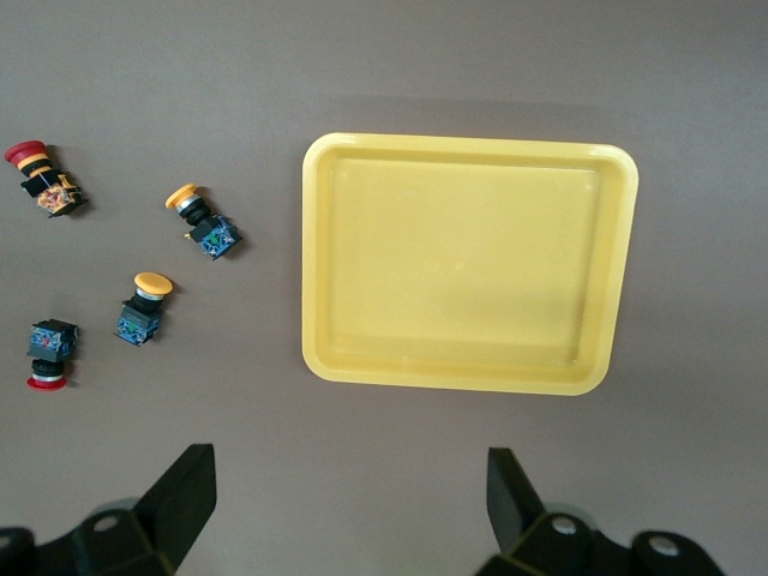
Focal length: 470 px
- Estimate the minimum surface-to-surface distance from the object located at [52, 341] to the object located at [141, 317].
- 6.4 centimetres.
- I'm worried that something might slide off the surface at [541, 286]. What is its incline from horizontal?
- 0 degrees.
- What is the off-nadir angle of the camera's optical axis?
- 13 degrees.
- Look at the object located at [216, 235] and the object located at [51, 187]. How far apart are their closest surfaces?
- 9.5 centimetres.
